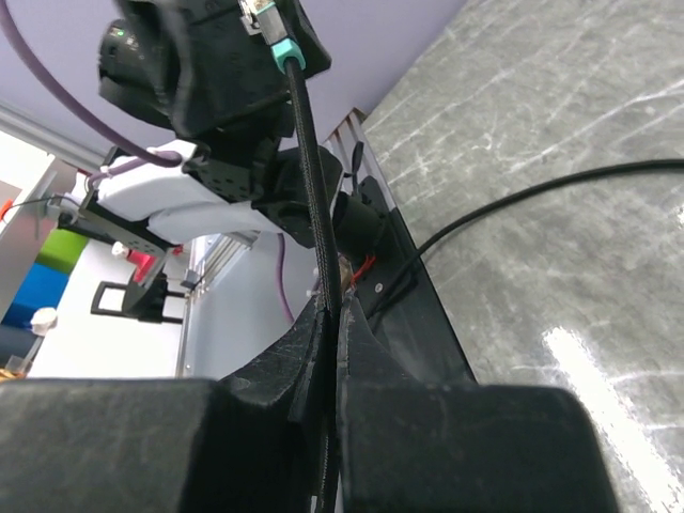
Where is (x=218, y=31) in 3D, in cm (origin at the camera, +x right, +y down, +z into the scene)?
(-6.6, -11.2, 21.0)

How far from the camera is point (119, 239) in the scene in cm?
52.3

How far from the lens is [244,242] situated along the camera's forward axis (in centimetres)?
80.9

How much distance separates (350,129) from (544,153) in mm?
375

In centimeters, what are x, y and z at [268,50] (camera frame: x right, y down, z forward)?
(-4.2, -10.4, 21.4)

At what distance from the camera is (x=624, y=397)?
0.244 m

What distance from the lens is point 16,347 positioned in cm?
199.9

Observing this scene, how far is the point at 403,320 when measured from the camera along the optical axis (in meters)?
0.407

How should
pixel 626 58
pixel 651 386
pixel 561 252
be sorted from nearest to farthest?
1. pixel 651 386
2. pixel 561 252
3. pixel 626 58

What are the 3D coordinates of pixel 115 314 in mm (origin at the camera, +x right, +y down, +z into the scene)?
(-997, 258, 1776)

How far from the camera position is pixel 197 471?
0.113 feet

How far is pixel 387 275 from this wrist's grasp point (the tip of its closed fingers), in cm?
29.5

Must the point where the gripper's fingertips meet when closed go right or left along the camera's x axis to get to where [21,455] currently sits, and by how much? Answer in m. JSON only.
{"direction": "left", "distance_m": 0.019}

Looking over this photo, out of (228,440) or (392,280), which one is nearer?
(228,440)

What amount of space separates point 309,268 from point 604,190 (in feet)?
1.262

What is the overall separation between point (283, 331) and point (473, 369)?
31.4 centimetres

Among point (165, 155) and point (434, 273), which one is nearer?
point (165, 155)

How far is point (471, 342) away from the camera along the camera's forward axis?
1.116ft

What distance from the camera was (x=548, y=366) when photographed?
28.5cm

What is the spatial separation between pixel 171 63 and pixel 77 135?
1.855 feet

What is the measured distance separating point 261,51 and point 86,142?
1.928ft

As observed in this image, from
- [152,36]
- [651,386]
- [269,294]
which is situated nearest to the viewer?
[152,36]

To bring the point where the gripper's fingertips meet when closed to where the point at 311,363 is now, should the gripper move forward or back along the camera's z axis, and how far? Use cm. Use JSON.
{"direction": "back", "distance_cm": 6.1}

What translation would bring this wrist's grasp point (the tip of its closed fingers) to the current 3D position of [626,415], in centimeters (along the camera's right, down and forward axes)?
(16.5, 7.4, 9.0)

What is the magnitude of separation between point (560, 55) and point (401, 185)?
0.681 feet

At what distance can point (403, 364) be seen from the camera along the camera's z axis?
384 millimetres

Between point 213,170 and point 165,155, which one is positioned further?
point 165,155
